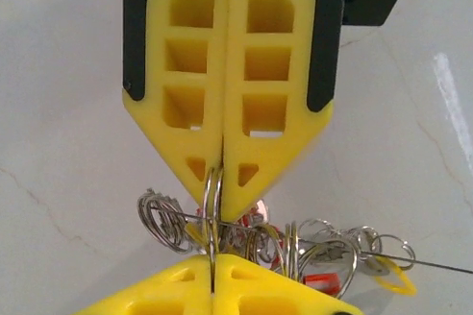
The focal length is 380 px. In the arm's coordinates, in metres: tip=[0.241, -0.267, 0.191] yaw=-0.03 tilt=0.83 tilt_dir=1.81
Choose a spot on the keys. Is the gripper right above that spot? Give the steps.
Keys: pixel (312, 255)
Where the gripper would land: (288, 270)
Error right in the image ≈ 0.018 m
Error up in the image ≈ 0.009 m
Image right, in the arm's axes = (cos(yaw), sin(yaw)) = (cos(-0.03), sin(-0.03)) = (1.000, -0.030)
Image up, in the arm's axes = (-sin(yaw), cos(yaw)) = (0.030, 1.000)
Move = error right * image right + error up * image up = 0.018 * (1.000, -0.030) + 0.009 * (0.030, 1.000) = (0.018, 0.008) m
Goal = tip + move = (0.241, -0.267) + (0.018, 0.008) = (0.259, -0.259) m
Length of the move = sqrt(0.018^2 + 0.008^2) = 0.01970 m
Lined up (within 0.02 m)? 0.01970 < 0.02, so yes
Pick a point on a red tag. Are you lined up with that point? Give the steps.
Red tag: pixel (322, 280)
Where the gripper would land: (288, 270)
Error right in the image ≈ 0.022 m
Error up in the image ≈ -0.006 m
Image right, in the arm's axes = (cos(yaw), sin(yaw)) = (cos(-0.03), sin(-0.03)) = (1.000, -0.030)
Image up, in the arm's axes = (-sin(yaw), cos(yaw)) = (0.030, 1.000)
Move = error right * image right + error up * image up = 0.022 * (1.000, -0.030) + (-0.006) * (0.030, 1.000) = (0.022, -0.007) m
Goal = tip + move = (0.241, -0.267) + (0.022, -0.007) = (0.263, -0.274) m
Length of the move = sqrt(0.022^2 + (-0.007)^2) = 0.023 m
Lined up (within 0.02 m)? 0.023 >= 0.02, so no
